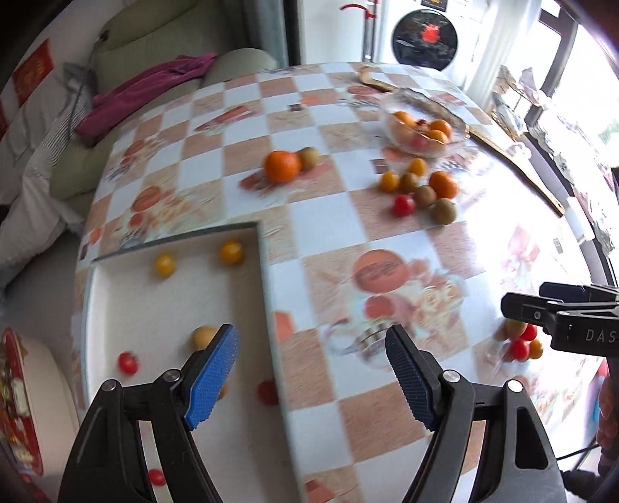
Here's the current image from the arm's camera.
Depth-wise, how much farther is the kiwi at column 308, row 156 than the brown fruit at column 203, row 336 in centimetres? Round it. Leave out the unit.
8
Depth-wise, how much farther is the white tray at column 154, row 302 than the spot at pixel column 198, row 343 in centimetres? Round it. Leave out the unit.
4
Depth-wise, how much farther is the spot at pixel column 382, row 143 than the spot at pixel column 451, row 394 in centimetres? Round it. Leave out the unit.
22
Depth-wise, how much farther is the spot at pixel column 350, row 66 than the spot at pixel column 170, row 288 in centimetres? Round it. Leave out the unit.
17
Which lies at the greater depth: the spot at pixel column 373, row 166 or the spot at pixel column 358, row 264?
spot at pixel column 373, row 166
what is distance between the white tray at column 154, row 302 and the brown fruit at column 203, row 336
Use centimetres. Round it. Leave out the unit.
8
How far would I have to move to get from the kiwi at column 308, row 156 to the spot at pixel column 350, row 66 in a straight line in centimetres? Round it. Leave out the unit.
35
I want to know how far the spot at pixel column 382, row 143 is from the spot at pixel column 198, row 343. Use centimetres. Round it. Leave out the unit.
31
